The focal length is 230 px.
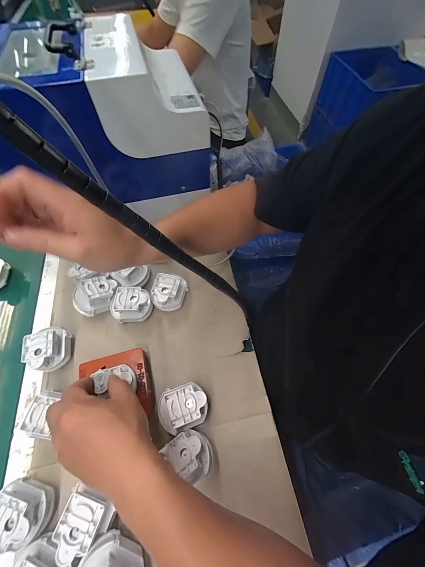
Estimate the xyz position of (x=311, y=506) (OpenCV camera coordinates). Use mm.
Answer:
(194, 437, 455)

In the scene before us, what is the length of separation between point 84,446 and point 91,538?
0.139 meters

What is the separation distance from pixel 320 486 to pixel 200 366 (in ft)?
1.200

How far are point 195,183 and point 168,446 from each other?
436 millimetres

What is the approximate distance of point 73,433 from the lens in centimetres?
21.7

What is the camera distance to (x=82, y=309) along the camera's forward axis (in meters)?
0.402

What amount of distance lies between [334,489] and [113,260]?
0.602 metres

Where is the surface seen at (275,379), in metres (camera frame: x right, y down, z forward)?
(0.110, 0.169, 0.407)

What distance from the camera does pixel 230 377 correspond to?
39.3 cm

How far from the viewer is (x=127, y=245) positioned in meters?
0.238

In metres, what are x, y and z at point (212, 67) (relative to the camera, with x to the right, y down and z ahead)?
(-0.001, -0.658, 0.709)

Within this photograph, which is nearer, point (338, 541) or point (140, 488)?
point (140, 488)

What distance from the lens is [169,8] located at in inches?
30.91

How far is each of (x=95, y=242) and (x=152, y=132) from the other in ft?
0.763

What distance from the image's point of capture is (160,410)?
1.108ft

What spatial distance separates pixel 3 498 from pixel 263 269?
0.917 metres

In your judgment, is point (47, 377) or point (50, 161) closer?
point (50, 161)

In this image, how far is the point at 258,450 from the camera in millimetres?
324

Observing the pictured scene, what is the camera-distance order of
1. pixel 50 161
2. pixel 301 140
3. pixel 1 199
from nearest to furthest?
pixel 50 161
pixel 1 199
pixel 301 140

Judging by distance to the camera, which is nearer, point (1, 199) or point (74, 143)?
point (1, 199)

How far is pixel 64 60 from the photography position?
1.019ft

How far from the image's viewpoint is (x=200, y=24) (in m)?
0.651

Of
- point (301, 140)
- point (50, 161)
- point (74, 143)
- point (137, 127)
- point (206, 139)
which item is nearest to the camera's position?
point (50, 161)
